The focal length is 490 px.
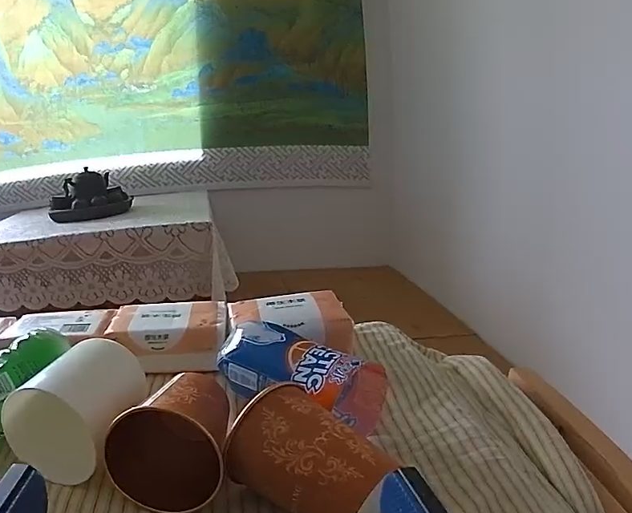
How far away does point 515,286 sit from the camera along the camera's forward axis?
119.7 cm

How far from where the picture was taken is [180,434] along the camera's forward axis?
0.269 meters

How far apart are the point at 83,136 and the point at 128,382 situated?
1.594 metres

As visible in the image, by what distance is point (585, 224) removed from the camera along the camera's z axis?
928 millimetres

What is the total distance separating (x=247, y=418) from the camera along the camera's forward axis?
0.266 m

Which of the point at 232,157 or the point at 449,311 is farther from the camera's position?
the point at 232,157

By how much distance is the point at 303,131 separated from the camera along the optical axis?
72.00 inches

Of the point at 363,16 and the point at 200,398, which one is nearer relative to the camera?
the point at 200,398

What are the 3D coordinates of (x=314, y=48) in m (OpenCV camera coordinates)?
(0.026, -0.786, 1.759)

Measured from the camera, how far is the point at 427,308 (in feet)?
5.166

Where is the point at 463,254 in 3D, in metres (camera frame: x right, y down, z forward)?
(0.446, -0.017, 1.447)

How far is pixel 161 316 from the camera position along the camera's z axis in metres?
0.459

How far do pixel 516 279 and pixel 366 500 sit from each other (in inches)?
42.52

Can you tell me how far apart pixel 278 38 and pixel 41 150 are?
3.194 ft

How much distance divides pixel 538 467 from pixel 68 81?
182.5 centimetres

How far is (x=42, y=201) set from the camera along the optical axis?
5.383 ft

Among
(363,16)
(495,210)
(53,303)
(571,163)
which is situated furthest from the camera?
(363,16)

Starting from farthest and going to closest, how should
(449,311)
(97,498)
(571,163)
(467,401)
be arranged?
(449,311) → (571,163) → (467,401) → (97,498)

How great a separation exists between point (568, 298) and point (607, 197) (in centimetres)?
24.8

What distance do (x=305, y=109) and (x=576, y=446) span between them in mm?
1615

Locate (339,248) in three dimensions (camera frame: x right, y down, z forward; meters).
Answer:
(0.094, -0.034, 1.970)

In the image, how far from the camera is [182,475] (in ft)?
0.887

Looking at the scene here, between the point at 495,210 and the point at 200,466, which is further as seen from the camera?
the point at 495,210
